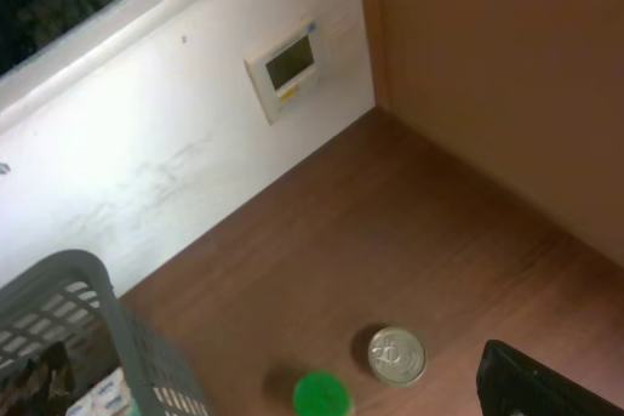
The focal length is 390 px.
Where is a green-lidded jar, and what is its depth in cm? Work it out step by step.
Pixel: (322, 398)
Opposite edges: (293, 402), (351, 402)
Apparent size = 351 − 293 = 58 px
Actual size ≈ 7.0 cm
Depth = focal length × actual size / apparent size = 390 × 7.0 / 58 = 47.1 cm
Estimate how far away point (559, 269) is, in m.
0.551
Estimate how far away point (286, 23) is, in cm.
56.6
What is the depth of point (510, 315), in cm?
53.8
